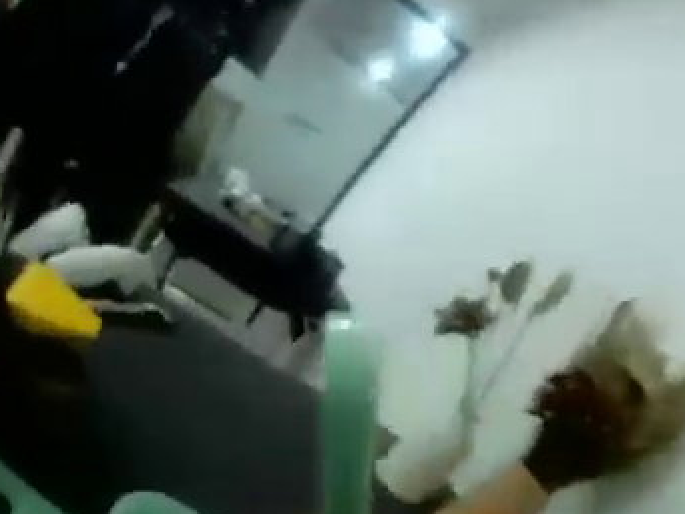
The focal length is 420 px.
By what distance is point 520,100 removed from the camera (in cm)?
125.6

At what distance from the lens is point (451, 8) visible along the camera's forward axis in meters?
2.06

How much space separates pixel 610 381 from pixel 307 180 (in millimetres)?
2056

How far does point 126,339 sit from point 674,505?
576mm

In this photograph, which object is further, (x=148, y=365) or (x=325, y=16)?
(x=325, y=16)

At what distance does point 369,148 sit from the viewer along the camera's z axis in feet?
7.52

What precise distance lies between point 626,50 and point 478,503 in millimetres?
1214

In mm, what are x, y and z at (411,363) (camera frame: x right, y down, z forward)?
(147, 224, 860)

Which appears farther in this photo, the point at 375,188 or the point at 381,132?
the point at 381,132

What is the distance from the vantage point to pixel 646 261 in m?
0.50

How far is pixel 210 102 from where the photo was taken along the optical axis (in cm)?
209.0

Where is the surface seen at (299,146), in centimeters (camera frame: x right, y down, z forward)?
(-22.9, -61.0, 222.9)

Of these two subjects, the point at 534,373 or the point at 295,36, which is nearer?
the point at 534,373

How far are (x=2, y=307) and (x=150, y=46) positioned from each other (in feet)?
2.79

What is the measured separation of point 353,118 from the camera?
2253 mm

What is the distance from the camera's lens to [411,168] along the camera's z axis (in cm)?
172.0

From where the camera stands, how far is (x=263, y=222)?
1.40m
